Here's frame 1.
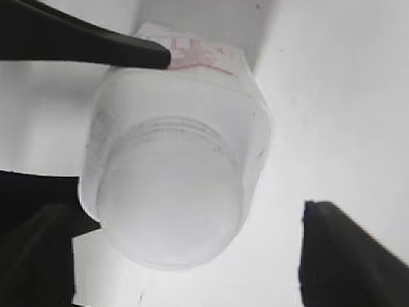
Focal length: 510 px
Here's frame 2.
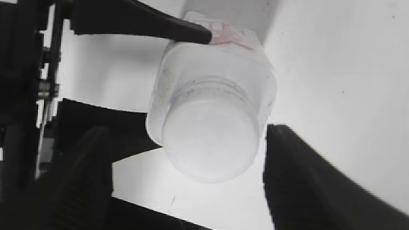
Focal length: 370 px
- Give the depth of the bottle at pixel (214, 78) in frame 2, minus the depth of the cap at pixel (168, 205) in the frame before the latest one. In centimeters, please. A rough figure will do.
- 3 cm
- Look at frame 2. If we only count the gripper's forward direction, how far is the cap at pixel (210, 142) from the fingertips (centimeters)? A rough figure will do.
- 2 cm
